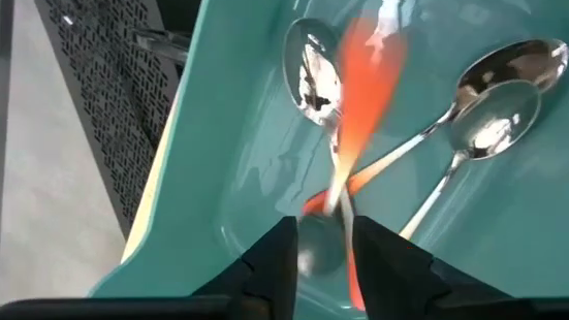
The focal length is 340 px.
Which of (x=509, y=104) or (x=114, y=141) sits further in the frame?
(x=114, y=141)

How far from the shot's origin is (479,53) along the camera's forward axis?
0.587ft

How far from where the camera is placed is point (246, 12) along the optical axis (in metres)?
0.167

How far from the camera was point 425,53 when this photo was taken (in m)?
0.189

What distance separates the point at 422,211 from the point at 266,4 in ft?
0.513

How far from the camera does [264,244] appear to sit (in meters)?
0.083

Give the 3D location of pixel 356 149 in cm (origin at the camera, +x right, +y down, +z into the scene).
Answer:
(4.6, -0.7, 21.4)

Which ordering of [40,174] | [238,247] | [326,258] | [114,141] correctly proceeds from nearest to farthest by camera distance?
[326,258], [238,247], [114,141], [40,174]

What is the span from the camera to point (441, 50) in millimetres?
185

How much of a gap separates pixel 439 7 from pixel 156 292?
22.8cm

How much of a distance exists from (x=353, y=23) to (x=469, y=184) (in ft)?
0.391

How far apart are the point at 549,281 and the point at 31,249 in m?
2.185

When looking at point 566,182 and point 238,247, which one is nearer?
point 566,182

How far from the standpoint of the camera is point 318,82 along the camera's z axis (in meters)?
0.195

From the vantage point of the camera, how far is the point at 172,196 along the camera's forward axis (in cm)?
19.7

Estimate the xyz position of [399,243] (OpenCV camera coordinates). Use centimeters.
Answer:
(2.9, 2.1, 8.3)

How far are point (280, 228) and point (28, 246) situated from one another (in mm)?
2172

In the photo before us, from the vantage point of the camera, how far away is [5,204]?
5.600 ft

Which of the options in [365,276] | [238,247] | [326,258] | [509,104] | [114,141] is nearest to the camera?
[365,276]

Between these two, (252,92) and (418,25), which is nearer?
(418,25)

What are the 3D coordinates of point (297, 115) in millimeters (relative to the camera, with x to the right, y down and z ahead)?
(9, -29, 220)

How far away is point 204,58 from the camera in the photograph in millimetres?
159

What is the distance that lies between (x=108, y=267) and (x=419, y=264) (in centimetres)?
183.4
